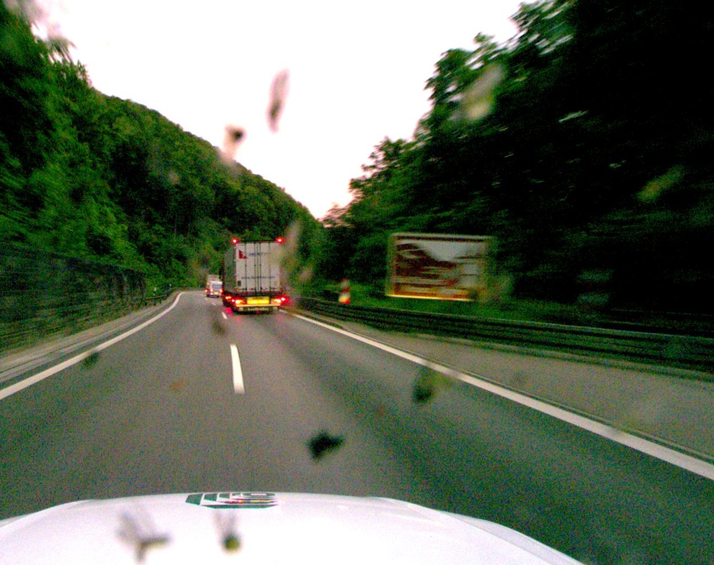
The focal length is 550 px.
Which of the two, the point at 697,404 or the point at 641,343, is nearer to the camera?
the point at 697,404

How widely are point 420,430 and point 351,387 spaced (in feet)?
8.21

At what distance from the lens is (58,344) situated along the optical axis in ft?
44.2

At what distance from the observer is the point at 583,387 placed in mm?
9561

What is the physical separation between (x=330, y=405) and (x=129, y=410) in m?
2.58

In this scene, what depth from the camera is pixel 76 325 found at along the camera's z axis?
16.3m

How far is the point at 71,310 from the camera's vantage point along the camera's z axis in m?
15.9

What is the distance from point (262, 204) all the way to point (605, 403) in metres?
22.0

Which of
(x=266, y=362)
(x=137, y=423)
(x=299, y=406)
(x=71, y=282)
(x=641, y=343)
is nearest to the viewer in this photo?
(x=137, y=423)

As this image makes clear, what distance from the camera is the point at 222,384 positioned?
27.6 ft

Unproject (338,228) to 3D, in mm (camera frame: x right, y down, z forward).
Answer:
(-1724, -4068, 42857)

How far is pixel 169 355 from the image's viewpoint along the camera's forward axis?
466 inches

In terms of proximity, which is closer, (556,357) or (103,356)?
(103,356)

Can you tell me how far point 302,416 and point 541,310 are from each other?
685 inches

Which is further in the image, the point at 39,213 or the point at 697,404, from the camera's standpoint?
the point at 39,213

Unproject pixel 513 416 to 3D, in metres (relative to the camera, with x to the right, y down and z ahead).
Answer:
(1.68, 1.51, 6.84)

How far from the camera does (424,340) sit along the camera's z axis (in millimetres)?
17019

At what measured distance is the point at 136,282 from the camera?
31.0 m

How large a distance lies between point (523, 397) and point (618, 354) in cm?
650

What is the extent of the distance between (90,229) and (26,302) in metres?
17.9

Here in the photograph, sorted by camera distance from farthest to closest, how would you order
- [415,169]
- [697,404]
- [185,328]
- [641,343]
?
[415,169], [185,328], [641,343], [697,404]

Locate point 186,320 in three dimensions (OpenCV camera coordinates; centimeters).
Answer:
(-779, 173, 2391)

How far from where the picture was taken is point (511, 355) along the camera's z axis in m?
14.3
